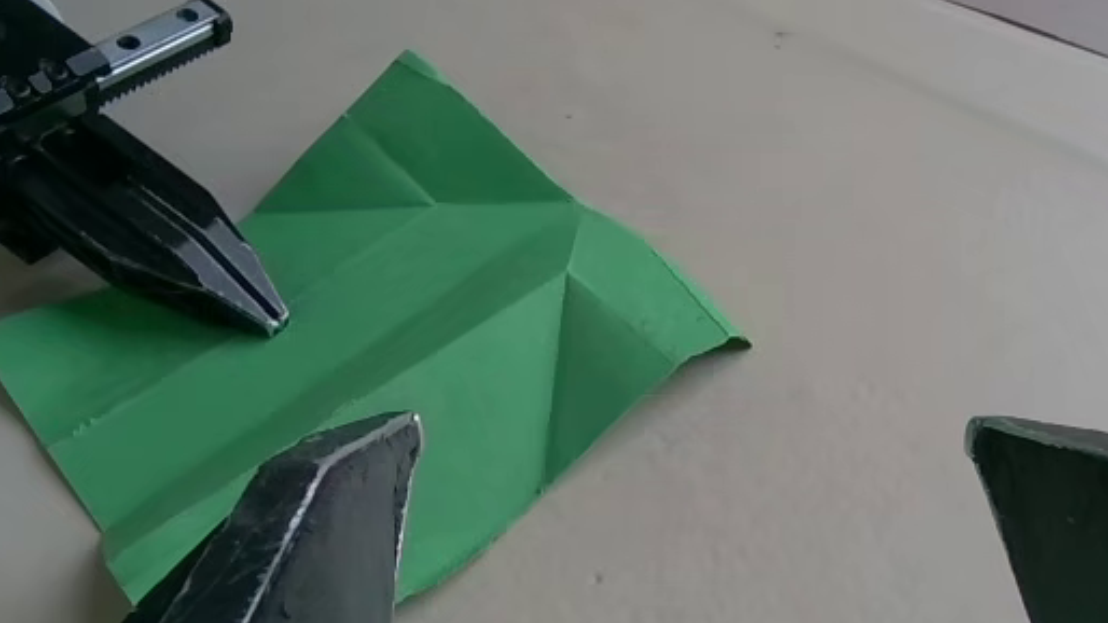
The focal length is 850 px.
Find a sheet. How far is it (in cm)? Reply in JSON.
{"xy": [449, 289], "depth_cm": 22.7}
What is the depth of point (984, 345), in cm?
19.8
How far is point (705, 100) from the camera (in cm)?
27.2
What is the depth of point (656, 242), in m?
0.230
